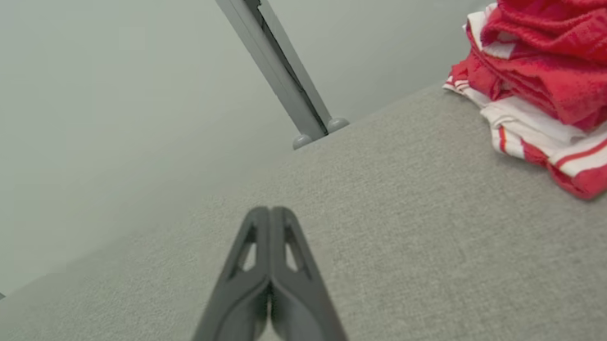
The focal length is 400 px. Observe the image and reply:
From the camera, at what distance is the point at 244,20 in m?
0.630

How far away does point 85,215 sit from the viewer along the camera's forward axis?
846mm

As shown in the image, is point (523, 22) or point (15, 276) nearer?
point (523, 22)

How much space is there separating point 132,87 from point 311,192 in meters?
0.489

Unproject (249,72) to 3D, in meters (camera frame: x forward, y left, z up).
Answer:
(0.672, 0.090, 0.164)

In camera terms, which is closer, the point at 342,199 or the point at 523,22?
the point at 523,22

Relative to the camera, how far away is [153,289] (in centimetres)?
33.5

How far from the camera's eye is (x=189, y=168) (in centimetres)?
77.6

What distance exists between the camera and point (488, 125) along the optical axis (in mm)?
296

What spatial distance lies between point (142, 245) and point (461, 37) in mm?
548

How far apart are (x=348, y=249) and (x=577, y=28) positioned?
0.569 feet

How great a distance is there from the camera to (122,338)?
30.2cm

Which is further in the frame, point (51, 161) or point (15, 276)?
point (15, 276)

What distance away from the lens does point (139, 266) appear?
38.8 centimetres

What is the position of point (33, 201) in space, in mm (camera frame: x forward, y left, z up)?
(829, 587, -66)

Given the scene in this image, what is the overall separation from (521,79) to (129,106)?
2.082 ft

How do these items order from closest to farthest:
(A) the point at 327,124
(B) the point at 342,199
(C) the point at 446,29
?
1. (B) the point at 342,199
2. (C) the point at 446,29
3. (A) the point at 327,124

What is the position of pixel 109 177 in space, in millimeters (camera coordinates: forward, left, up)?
(790, 394, -13)

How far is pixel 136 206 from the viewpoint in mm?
830

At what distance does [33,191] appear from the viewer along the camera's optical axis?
816 mm

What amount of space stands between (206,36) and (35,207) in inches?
22.16

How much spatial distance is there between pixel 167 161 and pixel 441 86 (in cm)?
54.4

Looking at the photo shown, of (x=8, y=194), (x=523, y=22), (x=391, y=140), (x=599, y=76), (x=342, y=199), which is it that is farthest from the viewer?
(x=8, y=194)
